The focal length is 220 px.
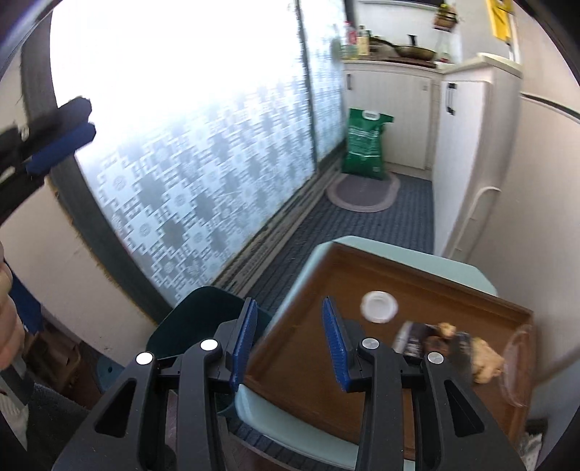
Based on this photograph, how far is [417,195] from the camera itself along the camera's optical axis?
1.083 metres

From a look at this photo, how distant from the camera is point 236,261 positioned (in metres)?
0.704

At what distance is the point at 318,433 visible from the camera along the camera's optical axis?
0.126 m

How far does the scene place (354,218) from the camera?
39.33 inches

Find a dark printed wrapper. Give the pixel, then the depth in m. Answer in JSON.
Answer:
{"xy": [417, 341], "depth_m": 0.147}

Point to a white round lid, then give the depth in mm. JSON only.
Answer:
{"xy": [379, 306], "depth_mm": 194}

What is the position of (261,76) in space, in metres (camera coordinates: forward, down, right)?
(0.543, -0.524, -0.089)

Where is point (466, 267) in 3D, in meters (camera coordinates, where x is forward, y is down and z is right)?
(0.225, 0.031, 0.234)

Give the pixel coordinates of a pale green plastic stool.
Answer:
(363, 246)

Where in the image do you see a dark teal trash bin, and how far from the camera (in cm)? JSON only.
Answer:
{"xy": [198, 319], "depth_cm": 45.4}

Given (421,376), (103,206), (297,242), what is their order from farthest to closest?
(297,242)
(103,206)
(421,376)

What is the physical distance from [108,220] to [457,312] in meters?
0.547

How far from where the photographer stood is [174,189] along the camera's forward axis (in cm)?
43.9

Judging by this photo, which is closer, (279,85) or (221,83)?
(221,83)

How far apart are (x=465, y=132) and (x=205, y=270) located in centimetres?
84.8

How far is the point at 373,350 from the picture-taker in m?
0.071

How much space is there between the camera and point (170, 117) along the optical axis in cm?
36.2

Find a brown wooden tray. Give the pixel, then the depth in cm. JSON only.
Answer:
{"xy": [319, 348], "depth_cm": 17.9}

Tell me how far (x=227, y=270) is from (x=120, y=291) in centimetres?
37.1

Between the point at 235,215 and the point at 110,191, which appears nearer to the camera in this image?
the point at 110,191

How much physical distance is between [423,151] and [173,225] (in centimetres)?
136.7

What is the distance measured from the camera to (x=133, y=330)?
1.194 ft
